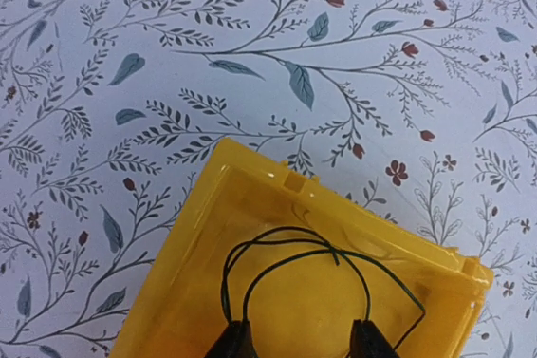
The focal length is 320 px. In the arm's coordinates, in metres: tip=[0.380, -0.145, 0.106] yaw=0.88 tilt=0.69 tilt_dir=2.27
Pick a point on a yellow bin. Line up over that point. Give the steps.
Yellow bin: pixel (305, 307)
Going straight down, the gripper lands at: (279, 291)
Offset right in the image ≈ 0.015 m
Offset up in the image ≈ -0.011 m
Image right, in the arm's axes = (cos(yaw), sin(yaw)) = (cos(0.88), sin(0.88)) = (0.637, 0.771)
Image up, in the arm's axes = (-sin(yaw), cos(yaw)) = (-0.771, 0.637)
Move = offset right × image right + offset up × image up = 0.015 × (0.637, 0.771) + (-0.011) × (-0.771, 0.637) = (0.018, 0.005) m
New position = tip + move = (0.380, -0.145) + (0.018, 0.005) = (0.398, -0.140) m
Length of the move = √(0.018² + 0.005²) = 0.019 m
Lined up to begin with (within 0.02 m)? 0.019 < 0.02, so yes
